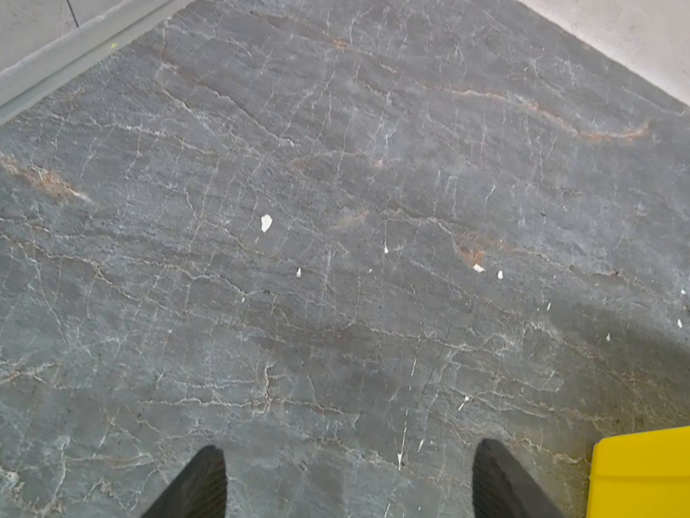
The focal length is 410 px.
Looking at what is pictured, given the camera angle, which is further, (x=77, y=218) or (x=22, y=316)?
(x=77, y=218)

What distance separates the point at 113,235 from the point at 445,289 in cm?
18.4

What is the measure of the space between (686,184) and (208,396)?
37.6cm

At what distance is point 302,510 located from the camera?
0.602 ft

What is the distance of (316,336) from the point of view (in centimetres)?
21.6

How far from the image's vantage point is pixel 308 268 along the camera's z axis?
23.1cm

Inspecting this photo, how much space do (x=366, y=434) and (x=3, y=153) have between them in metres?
0.237

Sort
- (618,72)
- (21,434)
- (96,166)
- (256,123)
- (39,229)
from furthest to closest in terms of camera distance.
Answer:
1. (618,72)
2. (256,123)
3. (96,166)
4. (39,229)
5. (21,434)

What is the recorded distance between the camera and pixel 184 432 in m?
0.187

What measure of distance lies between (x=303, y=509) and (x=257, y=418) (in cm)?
4.1

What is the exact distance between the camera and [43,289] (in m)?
0.200

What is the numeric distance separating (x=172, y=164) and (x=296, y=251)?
0.088m

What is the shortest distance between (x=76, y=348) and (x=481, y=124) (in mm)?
284

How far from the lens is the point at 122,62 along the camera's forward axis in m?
0.266

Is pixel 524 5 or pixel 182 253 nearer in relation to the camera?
pixel 182 253

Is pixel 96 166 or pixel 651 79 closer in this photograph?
pixel 96 166

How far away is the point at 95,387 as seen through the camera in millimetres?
187

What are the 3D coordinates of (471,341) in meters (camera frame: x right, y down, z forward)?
(0.071, 0.042, 0.232)

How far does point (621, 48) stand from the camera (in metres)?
0.376

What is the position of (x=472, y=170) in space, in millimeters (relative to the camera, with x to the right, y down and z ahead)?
(89, -58, 284)

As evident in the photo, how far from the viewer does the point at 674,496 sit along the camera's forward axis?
16.0 centimetres

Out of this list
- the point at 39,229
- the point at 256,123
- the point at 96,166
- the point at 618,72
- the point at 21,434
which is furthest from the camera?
the point at 618,72

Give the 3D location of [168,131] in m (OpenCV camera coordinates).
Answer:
(-0.107, -0.073, 0.250)
